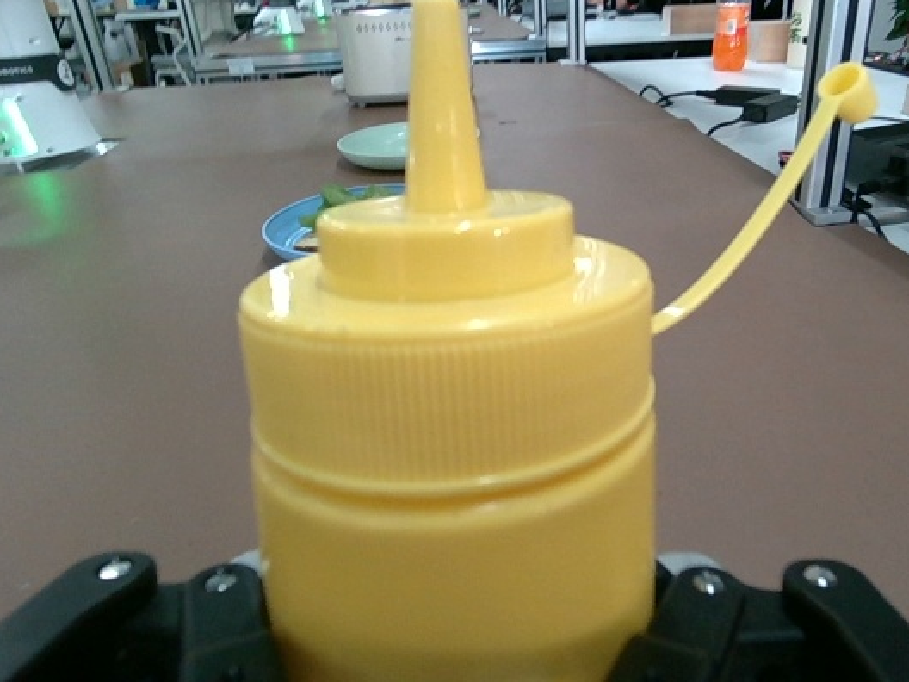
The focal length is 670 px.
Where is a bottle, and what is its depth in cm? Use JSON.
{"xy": [451, 443], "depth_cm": 7.4}
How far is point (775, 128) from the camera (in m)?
1.06
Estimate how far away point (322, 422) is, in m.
0.07
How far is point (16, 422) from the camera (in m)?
0.40
